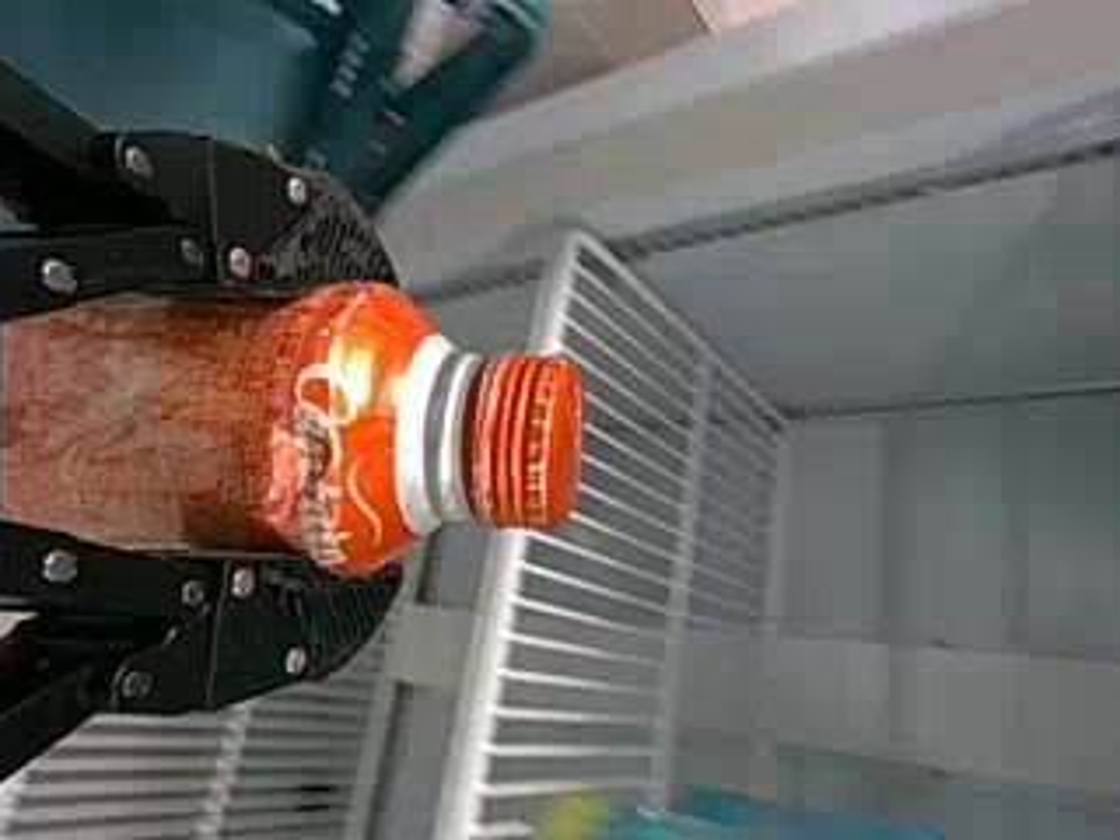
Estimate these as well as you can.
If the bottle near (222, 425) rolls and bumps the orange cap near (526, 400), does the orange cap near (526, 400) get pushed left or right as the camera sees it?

Right

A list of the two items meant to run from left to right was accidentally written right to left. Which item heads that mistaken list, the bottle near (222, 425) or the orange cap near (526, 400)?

The orange cap

